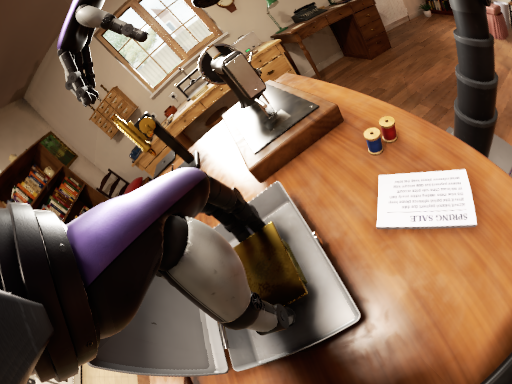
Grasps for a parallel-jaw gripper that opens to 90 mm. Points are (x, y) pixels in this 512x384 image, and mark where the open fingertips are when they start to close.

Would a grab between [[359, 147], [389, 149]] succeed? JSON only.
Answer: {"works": true}

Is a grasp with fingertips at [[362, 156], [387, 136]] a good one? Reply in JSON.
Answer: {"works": false, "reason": "blocked"}

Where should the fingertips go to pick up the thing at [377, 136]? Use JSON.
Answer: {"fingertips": [[363, 146], [387, 146]]}

